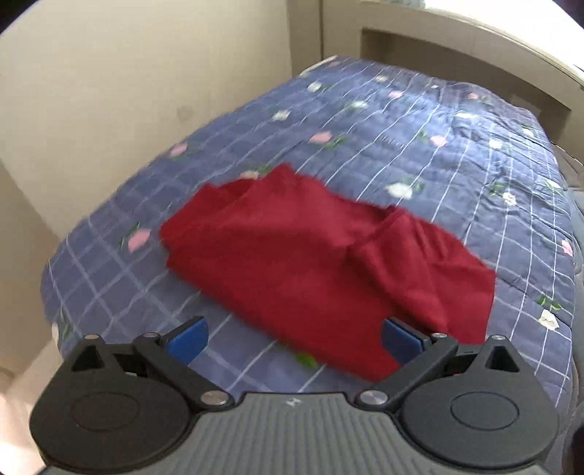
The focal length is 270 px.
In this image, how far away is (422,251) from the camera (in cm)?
34.9

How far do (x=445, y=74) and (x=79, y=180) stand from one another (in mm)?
2286

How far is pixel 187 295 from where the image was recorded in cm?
36.1

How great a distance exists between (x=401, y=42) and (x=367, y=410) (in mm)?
2160

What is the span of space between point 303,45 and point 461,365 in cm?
207.6

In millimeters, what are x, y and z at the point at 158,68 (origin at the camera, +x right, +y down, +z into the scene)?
(-672, -914, 969)

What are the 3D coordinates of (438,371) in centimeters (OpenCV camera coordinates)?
(4.5, 3.7, 7.1)

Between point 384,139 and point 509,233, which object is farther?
point 384,139

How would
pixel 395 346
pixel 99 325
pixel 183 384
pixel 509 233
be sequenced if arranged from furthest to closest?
pixel 509 233, pixel 99 325, pixel 395 346, pixel 183 384

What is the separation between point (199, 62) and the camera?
1.132m

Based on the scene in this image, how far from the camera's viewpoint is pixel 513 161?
50.0 centimetres

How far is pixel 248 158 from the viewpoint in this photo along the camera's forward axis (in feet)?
1.767

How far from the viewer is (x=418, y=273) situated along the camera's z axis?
30.9 centimetres

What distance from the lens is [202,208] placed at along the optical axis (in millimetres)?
435

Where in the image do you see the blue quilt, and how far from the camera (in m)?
[420,146], 0.550 m

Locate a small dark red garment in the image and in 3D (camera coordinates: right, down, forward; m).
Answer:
[321, 263], at (0.034, 0.012, 0.355)

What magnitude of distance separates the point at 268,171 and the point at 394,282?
32.5 centimetres

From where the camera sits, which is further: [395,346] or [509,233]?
[509,233]

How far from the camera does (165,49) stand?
3.045ft

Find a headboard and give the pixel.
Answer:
(475, 48)
